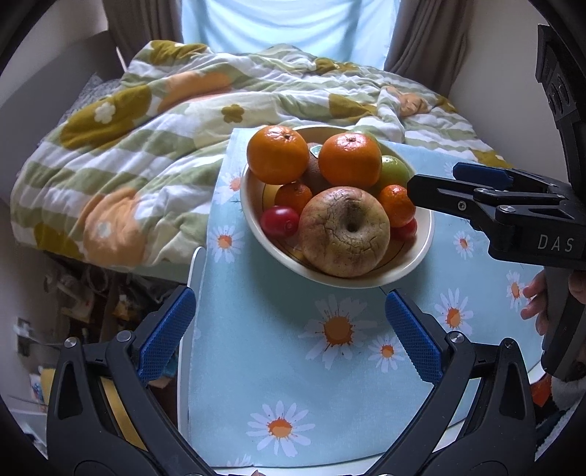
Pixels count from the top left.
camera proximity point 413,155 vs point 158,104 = Point 413,155.
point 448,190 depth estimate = 10 cm.
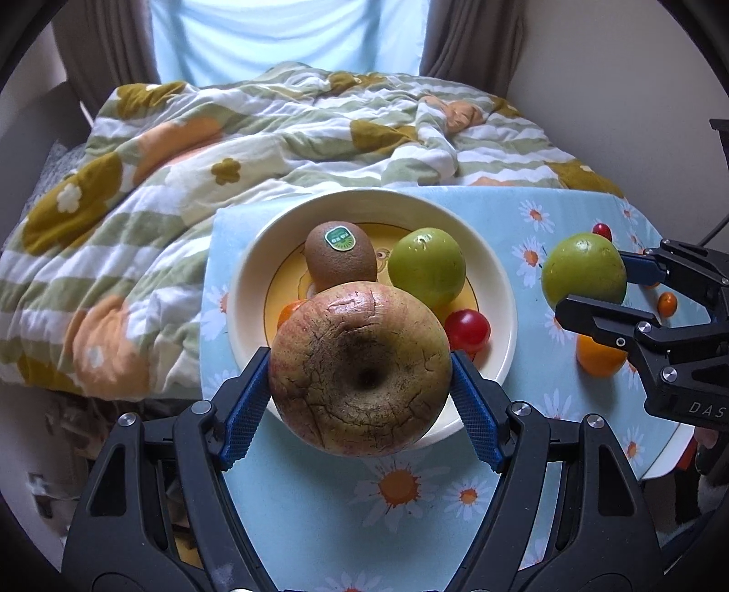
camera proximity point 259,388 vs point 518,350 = Point 259,388.
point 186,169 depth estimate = 49 cm.
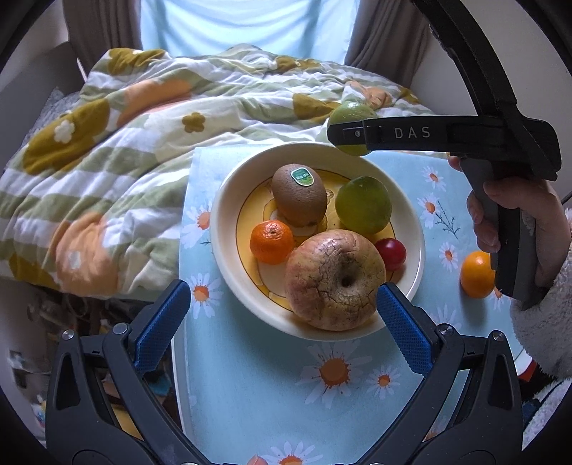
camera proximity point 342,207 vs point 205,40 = Point 342,207.
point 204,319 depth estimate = 16 cm.
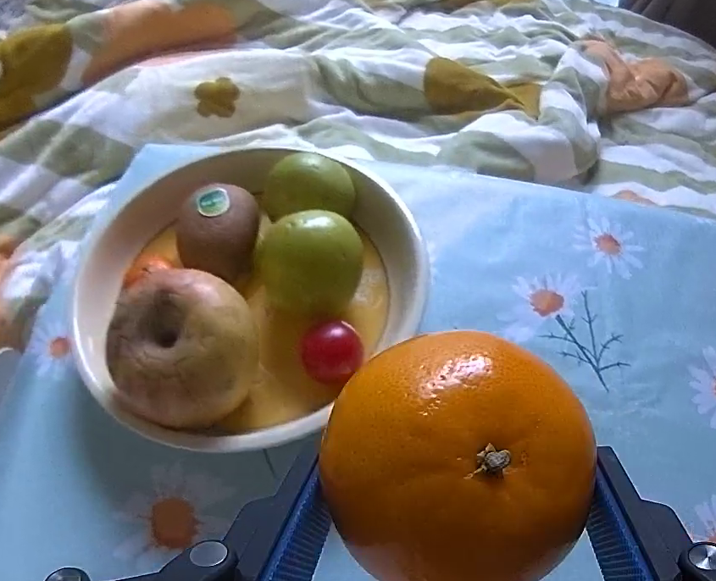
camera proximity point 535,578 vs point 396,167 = Point 535,578.
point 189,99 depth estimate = 68 cm.
